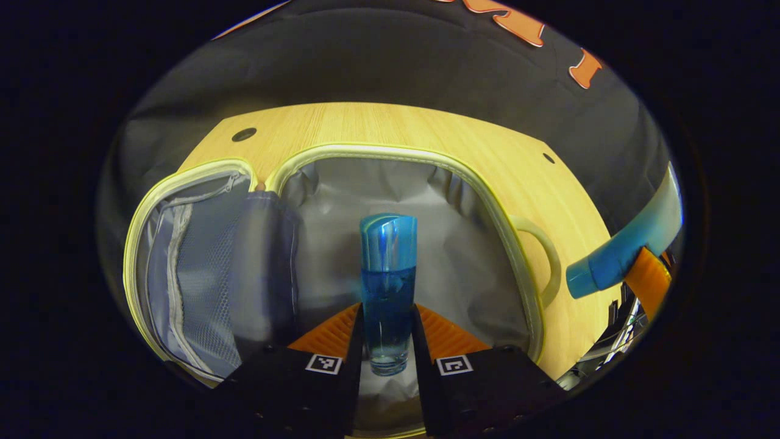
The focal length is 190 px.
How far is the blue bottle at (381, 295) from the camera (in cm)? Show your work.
True size ~ 3.5 cm
Edges: (361, 295), (414, 295)
Size in pixels = 414 - 361 = 53 px
Depth = focal length * true size / size in pixels = 190 * 3.5 / 53 = 12.5 cm
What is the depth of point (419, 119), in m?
0.435
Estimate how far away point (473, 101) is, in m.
0.418
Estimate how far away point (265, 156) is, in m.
0.307
